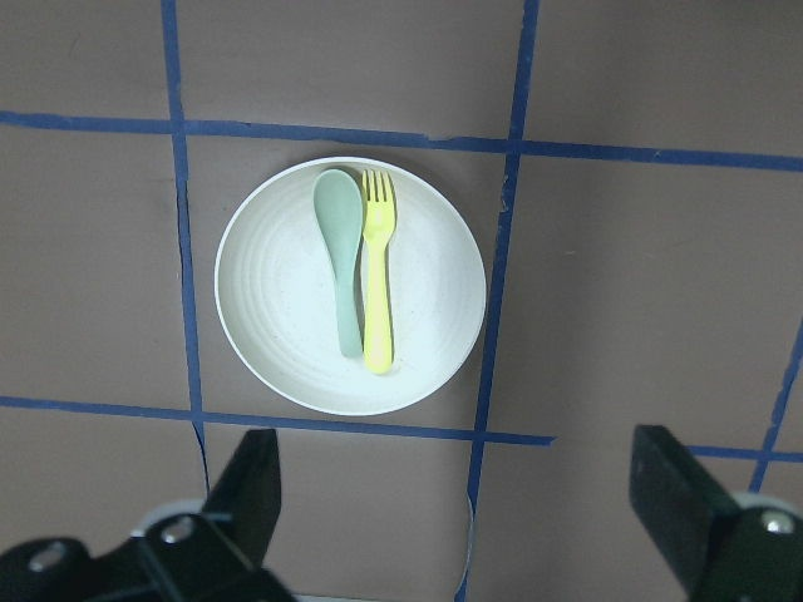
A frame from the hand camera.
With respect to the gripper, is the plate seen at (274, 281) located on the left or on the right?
I'd say left.
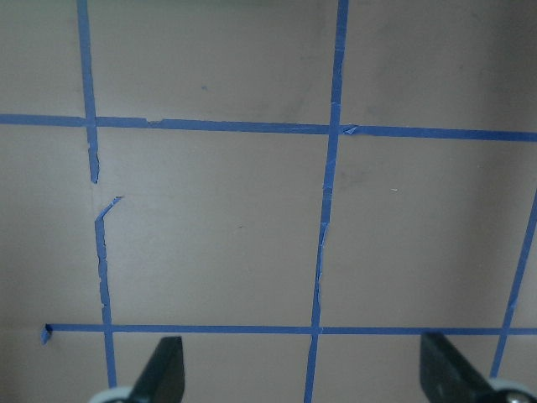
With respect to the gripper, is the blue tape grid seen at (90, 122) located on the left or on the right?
I'd say left.
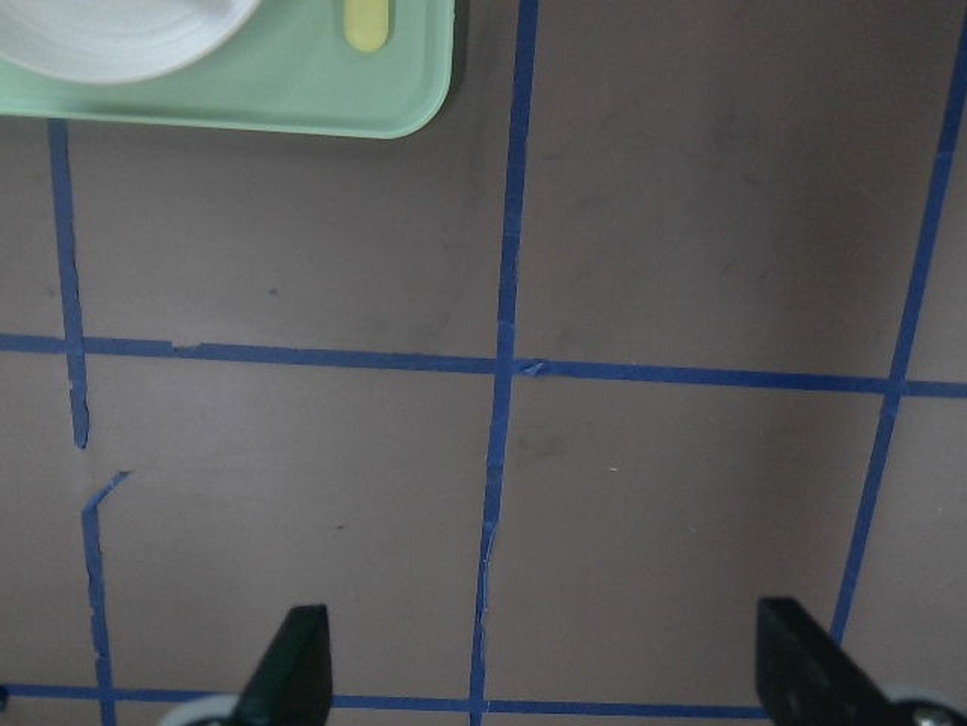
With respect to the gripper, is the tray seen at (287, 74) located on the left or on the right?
I'd say left.
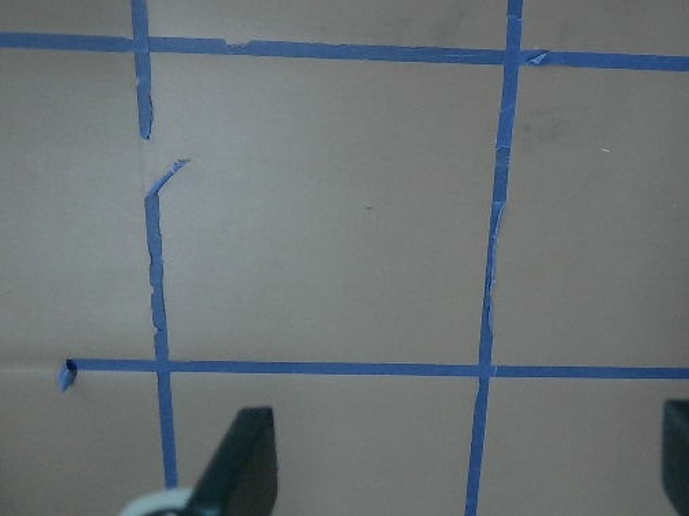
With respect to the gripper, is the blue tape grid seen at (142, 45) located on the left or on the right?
I'd say left.
